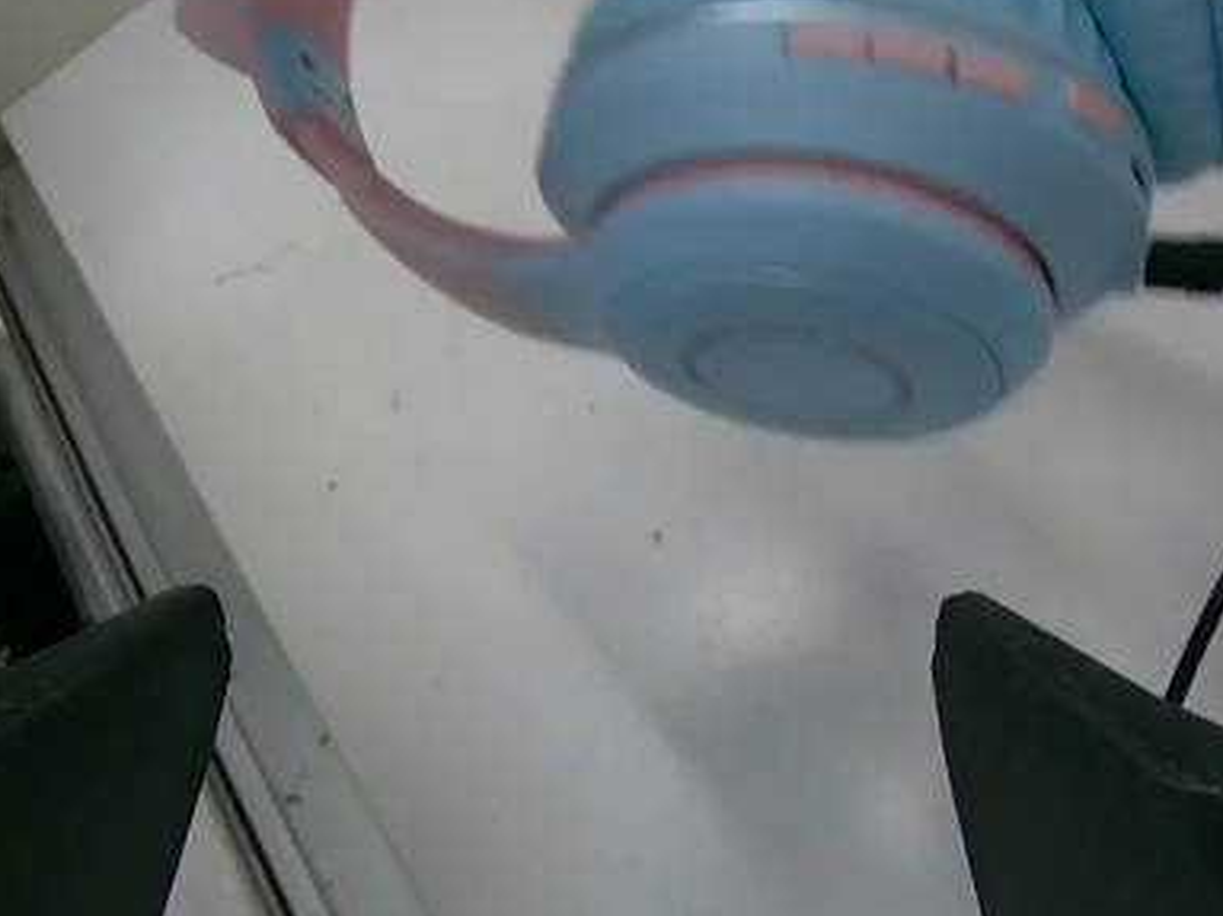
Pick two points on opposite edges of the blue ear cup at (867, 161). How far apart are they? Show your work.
Actual span ~ 7.2 cm
Endpoints: (605, 272), (1109, 60)
Apparent span = sqrt((1109 - 605)**2 + (272 - 60)**2) = 547 px
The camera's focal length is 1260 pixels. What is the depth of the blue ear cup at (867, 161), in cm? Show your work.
Depth = focal length * actual span / apparent span = 1260 * 7.2 / 547 = 16.6 cm
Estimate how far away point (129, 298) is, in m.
0.576
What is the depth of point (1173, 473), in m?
0.358
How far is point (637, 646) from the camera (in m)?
0.390
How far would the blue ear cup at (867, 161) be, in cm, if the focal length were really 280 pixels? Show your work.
Depth = focal length * actual span / apparent span = 280 * 7.2 / 547 = 3.7 cm
